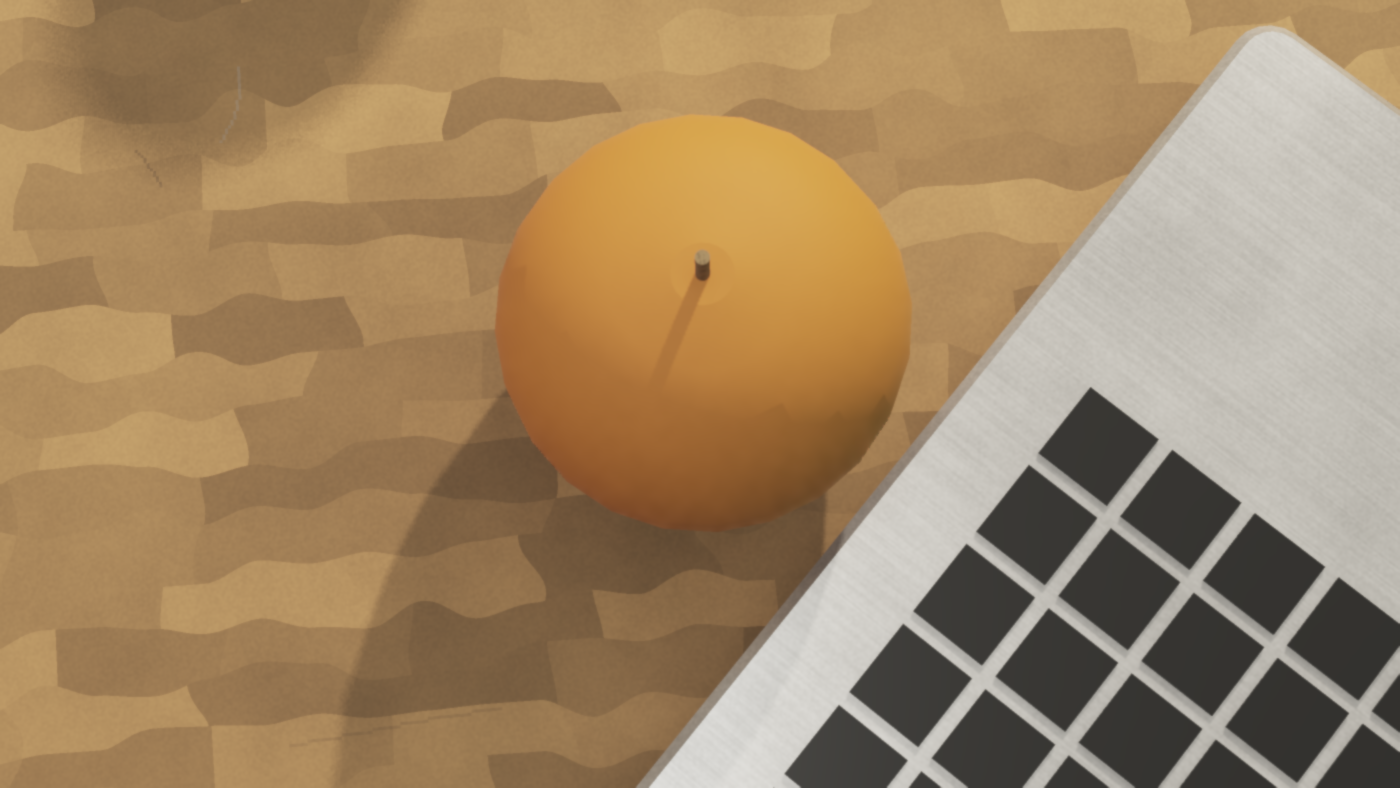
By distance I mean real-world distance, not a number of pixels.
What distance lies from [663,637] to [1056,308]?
0.097 meters

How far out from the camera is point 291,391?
1.457 feet

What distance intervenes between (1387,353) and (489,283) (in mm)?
172

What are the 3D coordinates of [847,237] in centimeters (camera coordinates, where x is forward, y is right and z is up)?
(38.8, 2.5, 2.6)

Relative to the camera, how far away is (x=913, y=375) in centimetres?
44.4

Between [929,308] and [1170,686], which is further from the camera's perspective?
[929,308]

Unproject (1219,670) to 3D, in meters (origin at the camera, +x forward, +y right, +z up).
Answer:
(0.419, 0.095, -0.050)

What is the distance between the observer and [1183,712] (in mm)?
418

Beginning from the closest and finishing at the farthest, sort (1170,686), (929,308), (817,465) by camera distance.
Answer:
(817,465), (1170,686), (929,308)

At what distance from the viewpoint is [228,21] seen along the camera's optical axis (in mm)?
460

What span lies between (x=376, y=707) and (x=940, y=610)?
0.351 feet

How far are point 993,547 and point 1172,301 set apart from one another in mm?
59

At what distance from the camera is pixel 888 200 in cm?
45.1

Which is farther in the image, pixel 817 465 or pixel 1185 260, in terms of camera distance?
pixel 1185 260

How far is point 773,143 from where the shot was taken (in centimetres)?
39.5

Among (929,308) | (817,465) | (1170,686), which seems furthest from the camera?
(929,308)

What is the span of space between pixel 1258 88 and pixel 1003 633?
0.117m

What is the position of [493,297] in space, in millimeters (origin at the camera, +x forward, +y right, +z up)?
(448, -40, 19)

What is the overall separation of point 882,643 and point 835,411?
0.185ft

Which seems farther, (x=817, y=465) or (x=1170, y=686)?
(x=1170, y=686)

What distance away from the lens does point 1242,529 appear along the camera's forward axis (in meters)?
0.424

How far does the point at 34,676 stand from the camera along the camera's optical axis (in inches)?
17.04

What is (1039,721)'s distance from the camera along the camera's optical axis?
41.8 centimetres
